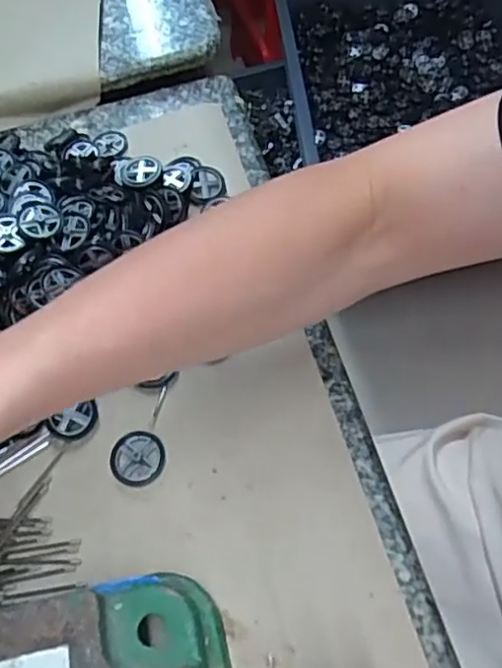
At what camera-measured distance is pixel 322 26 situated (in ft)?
3.738

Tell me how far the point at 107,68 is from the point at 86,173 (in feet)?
0.385

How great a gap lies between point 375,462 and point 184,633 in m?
0.119

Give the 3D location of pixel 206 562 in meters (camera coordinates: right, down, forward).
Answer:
(-0.021, 0.103, 0.319)

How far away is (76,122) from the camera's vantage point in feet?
1.616

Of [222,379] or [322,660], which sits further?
[222,379]

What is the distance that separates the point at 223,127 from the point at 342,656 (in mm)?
339

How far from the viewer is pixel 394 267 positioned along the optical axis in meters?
0.307

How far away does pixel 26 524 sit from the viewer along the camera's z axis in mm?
334

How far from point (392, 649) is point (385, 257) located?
163mm

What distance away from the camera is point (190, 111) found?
479mm

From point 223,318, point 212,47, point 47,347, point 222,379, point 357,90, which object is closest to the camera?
point 47,347

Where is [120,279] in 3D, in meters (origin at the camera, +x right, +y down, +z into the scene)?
(-0.055, -0.023, 0.276)

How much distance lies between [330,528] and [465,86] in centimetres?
98.5

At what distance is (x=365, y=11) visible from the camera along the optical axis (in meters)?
1.149

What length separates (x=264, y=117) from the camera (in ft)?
3.600

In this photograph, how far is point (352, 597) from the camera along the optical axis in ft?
1.006

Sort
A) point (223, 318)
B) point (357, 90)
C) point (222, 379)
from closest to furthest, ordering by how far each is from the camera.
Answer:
point (223, 318) → point (222, 379) → point (357, 90)

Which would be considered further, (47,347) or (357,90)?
(357,90)

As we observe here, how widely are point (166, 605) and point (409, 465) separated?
264 mm

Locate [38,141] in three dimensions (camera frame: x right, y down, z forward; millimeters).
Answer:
(-163, -148, 487)

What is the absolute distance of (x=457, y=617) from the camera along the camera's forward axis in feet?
1.586
